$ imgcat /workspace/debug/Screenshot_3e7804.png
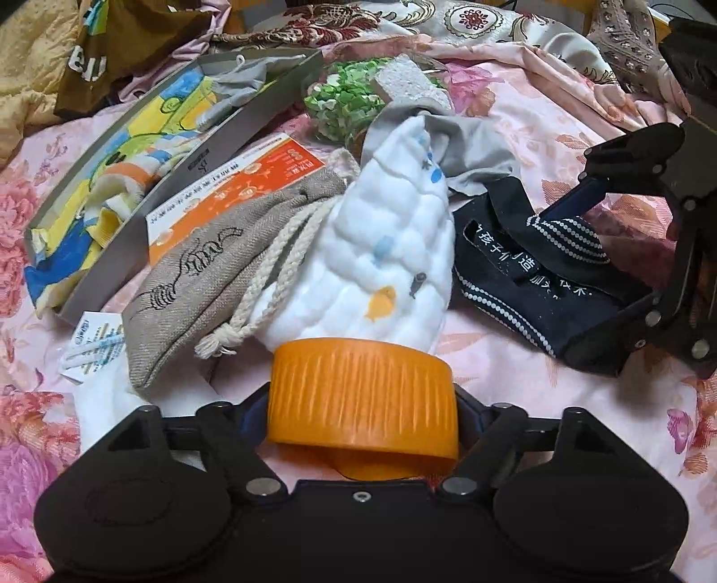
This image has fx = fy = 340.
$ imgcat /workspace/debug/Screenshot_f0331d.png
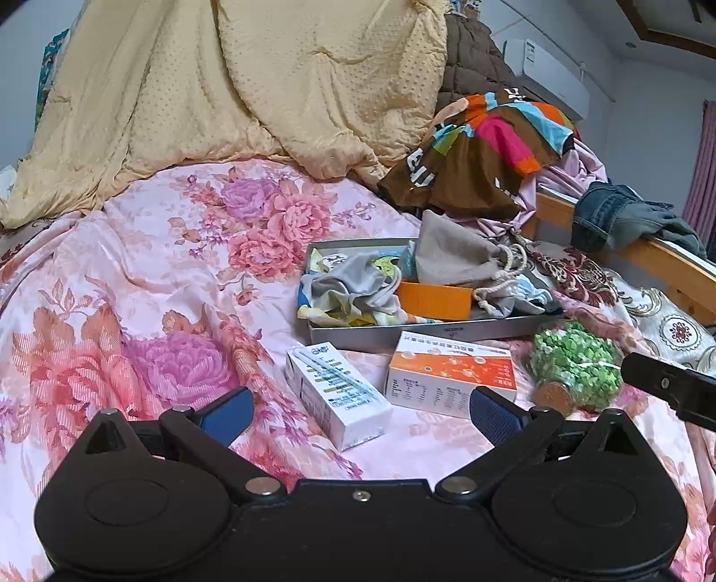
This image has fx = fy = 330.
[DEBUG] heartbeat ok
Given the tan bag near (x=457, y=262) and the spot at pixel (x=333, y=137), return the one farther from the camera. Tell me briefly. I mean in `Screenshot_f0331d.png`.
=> The spot at pixel (x=333, y=137) is the more distant one.
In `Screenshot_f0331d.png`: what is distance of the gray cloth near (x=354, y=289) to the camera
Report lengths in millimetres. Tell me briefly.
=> Its depth is about 407 mm.
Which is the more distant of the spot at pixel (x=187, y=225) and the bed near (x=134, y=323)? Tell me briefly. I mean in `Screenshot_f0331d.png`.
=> The spot at pixel (x=187, y=225) is deeper.
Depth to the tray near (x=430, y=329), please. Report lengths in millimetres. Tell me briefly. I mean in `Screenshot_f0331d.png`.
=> 382 mm from the camera.
